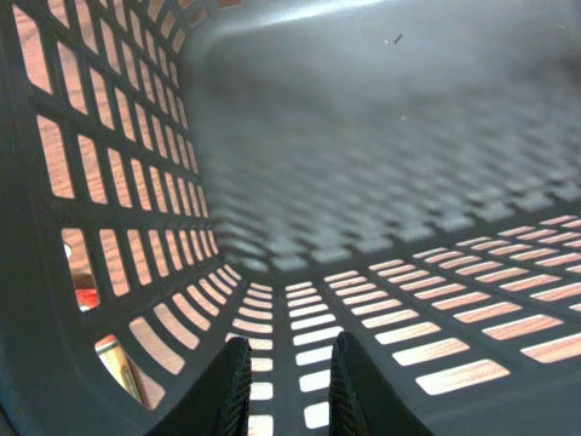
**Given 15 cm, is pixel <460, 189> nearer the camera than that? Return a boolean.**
false

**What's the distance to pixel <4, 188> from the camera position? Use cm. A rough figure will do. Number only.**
10

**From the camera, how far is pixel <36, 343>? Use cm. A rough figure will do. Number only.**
10

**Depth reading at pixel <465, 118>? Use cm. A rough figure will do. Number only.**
34

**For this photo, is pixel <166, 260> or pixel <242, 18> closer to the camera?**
pixel <166, 260>

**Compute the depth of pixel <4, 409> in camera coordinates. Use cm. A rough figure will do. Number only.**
9

